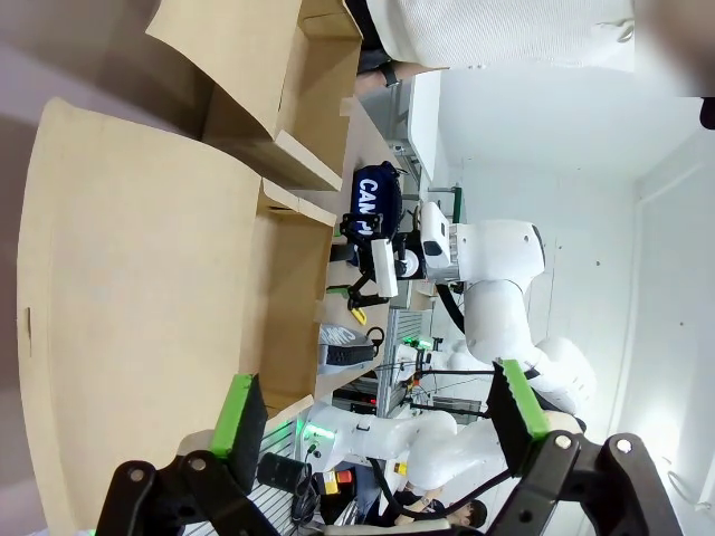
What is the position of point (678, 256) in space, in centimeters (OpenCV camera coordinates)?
(226.9, -12.7, 223.1)

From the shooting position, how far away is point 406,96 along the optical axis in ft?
4.280

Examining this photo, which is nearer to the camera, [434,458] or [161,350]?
[161,350]

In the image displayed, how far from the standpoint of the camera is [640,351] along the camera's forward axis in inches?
102.96

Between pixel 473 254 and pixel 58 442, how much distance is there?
1.717 ft

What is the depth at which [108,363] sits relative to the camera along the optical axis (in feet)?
0.641

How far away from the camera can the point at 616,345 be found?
2901 mm

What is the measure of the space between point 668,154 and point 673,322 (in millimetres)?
1291

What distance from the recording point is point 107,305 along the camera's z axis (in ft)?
0.643

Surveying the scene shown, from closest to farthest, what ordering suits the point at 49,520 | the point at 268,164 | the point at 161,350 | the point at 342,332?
the point at 49,520 < the point at 161,350 < the point at 268,164 < the point at 342,332

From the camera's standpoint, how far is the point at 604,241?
3035mm

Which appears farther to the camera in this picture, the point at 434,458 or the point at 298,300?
the point at 434,458

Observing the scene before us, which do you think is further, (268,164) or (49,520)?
(268,164)

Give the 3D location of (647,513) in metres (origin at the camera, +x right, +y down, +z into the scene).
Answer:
(0.063, 0.052, 0.061)

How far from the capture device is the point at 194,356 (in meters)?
0.270

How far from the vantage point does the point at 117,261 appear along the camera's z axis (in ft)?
0.661

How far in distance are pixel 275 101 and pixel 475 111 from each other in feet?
8.908

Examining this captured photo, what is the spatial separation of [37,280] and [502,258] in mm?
536

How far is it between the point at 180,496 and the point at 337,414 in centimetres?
99.7

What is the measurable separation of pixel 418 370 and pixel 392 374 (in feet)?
0.821

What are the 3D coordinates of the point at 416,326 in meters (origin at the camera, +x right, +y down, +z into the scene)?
(0.369, 0.332, 2.539)

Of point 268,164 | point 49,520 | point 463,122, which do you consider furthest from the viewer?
point 463,122

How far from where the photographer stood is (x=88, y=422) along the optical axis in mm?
179
